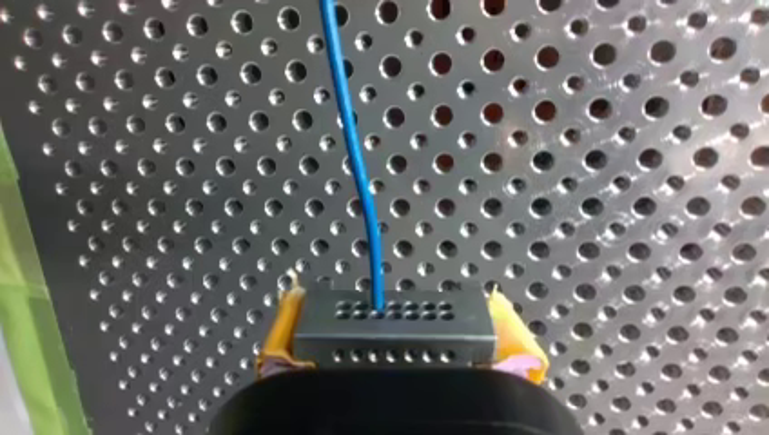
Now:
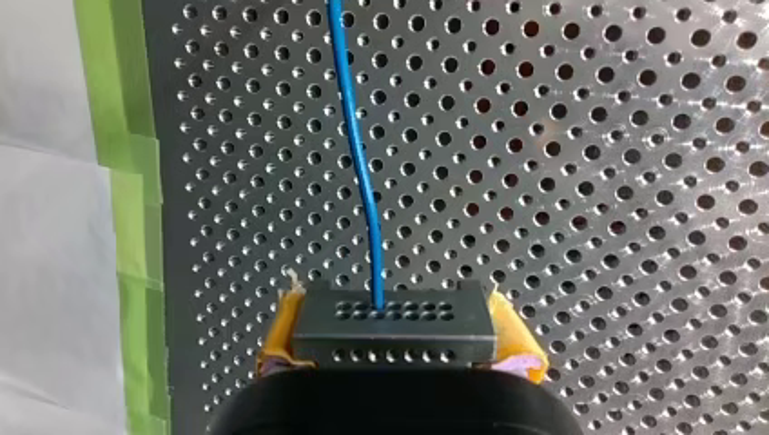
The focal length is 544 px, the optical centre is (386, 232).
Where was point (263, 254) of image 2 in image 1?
[168, 229]
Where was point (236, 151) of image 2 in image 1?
[99, 85]
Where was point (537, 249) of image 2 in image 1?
[543, 164]
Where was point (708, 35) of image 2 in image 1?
out of view
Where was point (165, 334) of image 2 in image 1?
[66, 353]
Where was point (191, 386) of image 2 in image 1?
[114, 414]
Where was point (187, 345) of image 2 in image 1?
[97, 363]
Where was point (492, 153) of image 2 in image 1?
[463, 28]
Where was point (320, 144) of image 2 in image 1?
[213, 55]
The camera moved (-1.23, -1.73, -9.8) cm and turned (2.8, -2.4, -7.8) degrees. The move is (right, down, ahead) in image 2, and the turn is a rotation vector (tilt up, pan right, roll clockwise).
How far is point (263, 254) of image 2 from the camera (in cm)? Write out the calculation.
Same point in image 1: (168, 229)
Lens distortion: small
Corrected for the turn = (168, 229) rotated by (-2.8, 2.4, 7.8) degrees = (195, 228)
Shift in x = 195 - 263 = -68 px
Pixels from centre = 195 - 386 = -191 px
Depth = (focal length * move right - pixels from centre * move ahead) / shift = (544 * (-1.23) - (-191) * (-9.8)) / (-68) = (-669.12 - 1871.8) / (-68) = -2540.92 / (-68) = 37.4 cm
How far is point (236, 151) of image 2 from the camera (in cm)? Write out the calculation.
Same point in image 1: (99, 85)
Lens distortion: small
Corrected for the turn = (99, 85) rotated by (-2.8, 2.4, 7.8) degrees = (151, 81)
Shift in x = 151 - 236 = -85 px
Pixels from centre = 151 - 386 = -235 px
Depth = (focal length * move right - pixels from centre * move ahead) / shift = (544 * (-1.23) - (-235) * (-9.8)) / (-85) = (-669.12 - 2303) / (-85) = -2972.12 / (-85) = 35.0 cm
